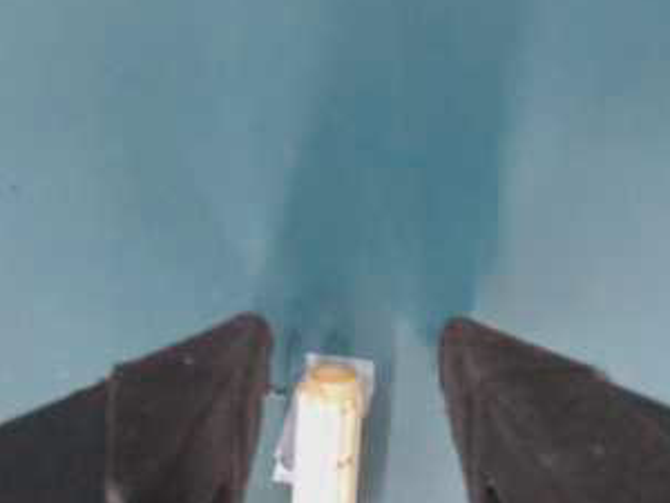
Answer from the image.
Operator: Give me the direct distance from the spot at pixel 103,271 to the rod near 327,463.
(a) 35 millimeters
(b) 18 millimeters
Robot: (a)
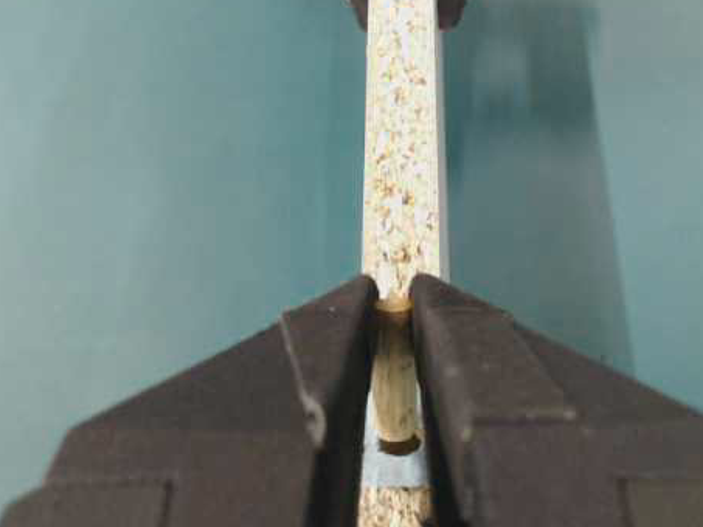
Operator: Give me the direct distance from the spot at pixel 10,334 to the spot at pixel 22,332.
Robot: 3 millimeters.
